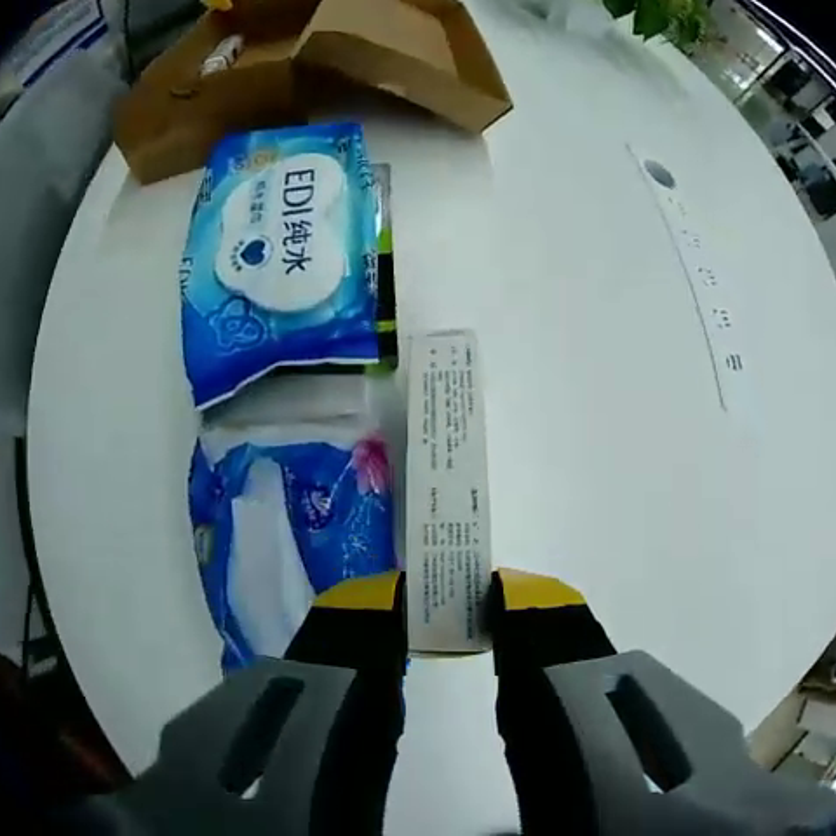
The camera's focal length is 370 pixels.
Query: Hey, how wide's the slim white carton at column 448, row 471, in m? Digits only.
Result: 0.027
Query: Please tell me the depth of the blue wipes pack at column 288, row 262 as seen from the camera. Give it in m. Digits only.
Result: 0.163
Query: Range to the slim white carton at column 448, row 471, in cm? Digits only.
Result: 12.0
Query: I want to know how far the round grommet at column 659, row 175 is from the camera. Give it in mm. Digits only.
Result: 282
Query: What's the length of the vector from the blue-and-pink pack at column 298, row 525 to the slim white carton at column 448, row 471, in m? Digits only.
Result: 0.062
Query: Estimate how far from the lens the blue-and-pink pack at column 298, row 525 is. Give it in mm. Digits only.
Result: 126
